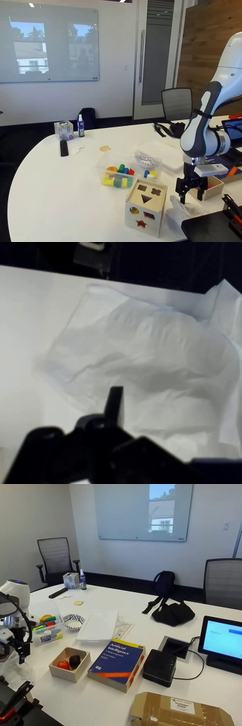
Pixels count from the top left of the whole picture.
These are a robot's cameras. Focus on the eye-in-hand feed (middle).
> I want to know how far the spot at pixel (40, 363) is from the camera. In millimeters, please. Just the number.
237
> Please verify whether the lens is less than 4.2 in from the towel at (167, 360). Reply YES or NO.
NO.
